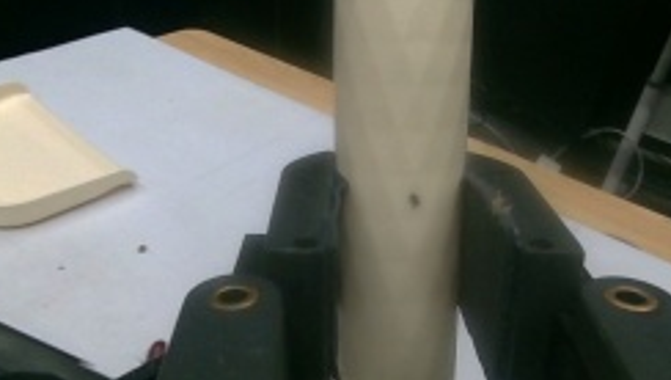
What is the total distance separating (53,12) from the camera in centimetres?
118.9

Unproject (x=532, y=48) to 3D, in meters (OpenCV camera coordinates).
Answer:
(0.603, -0.434, 1.814)

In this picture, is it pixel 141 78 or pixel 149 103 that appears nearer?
pixel 149 103

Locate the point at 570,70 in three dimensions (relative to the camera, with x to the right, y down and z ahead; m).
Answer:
(0.690, -0.351, 1.733)

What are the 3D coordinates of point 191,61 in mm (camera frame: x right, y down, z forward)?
(-145, -129, 606)

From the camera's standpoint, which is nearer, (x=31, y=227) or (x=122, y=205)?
(x=31, y=227)

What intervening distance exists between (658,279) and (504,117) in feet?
5.30

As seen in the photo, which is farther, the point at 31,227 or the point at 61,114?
the point at 61,114

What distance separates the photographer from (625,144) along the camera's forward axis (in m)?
1.60

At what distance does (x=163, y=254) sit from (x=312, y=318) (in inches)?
12.13

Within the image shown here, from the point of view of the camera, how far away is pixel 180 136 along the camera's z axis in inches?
19.17

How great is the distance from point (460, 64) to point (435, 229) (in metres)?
0.03

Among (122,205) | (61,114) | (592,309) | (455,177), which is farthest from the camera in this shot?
(61,114)

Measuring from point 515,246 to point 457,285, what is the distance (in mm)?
24

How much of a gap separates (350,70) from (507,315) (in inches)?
1.65

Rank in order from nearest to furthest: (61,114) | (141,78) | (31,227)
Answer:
(31,227), (61,114), (141,78)

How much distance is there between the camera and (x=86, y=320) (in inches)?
12.53

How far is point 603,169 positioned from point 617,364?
183.3 centimetres

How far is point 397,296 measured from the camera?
3.68 inches

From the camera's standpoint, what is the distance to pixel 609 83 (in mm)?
1649

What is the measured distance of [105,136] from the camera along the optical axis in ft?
1.56

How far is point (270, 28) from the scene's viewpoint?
1658mm

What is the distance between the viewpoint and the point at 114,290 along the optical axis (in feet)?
1.11
